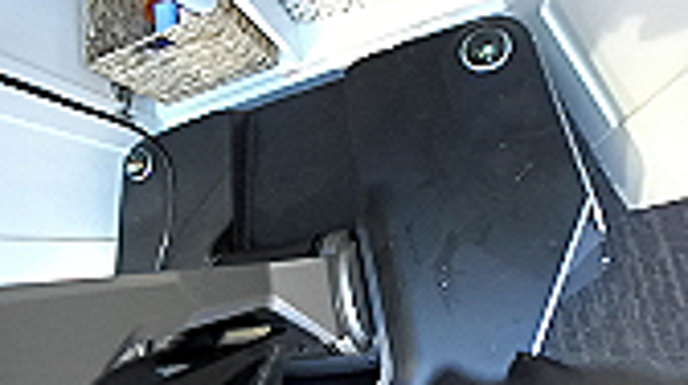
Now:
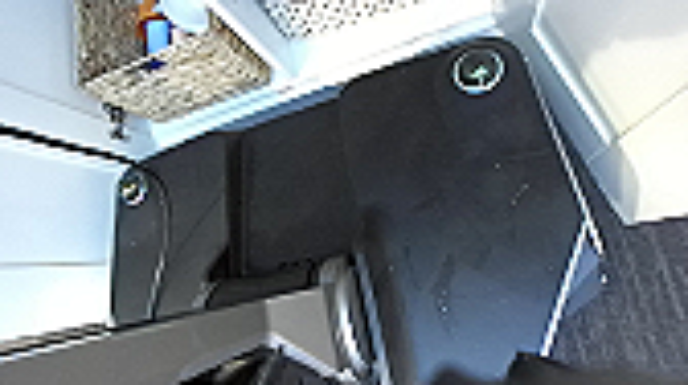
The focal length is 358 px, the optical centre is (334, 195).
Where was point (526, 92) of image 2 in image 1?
[534, 71]
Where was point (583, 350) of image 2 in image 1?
[583, 336]
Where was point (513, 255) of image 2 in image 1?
[515, 233]
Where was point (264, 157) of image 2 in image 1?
[269, 137]
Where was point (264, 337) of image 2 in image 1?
[266, 300]
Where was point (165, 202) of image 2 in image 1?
[171, 179]
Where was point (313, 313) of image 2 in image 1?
[314, 279]
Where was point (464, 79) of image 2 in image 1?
[472, 59]
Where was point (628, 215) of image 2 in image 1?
[632, 199]
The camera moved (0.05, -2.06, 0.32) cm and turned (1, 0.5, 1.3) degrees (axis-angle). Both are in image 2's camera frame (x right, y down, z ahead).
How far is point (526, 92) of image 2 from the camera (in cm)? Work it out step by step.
Same point in image 1: (534, 71)
Lens distortion: small
Corrected for the turn = (534, 71) rotated by (-1, -0.5, -1.3) degrees = (526, 74)
Disparity in y = 74 - 92 = -18 px
Pixels from centre = 74 - 195 = -121 px
Depth = (focal length × move down - pixels from centre × move ahead) / disparity = (358 × (-2.06) - (-121) × 0.32) / (-18) = (-737.48 - (-38.72)) / (-18) = -698.76 / (-18) = 38.8 cm
